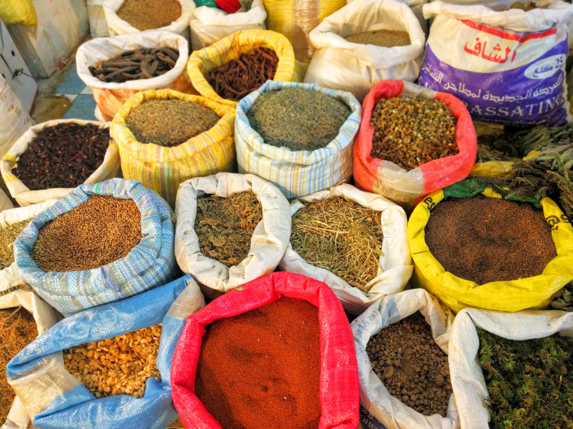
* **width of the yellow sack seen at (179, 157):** 37 centimeters
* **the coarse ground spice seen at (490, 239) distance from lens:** 154 centimeters
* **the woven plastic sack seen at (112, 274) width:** 41 centimeters
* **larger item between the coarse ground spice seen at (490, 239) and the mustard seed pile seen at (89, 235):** the coarse ground spice
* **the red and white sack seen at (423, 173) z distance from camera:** 158 centimeters
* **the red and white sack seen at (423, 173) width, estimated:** 40 centimeters
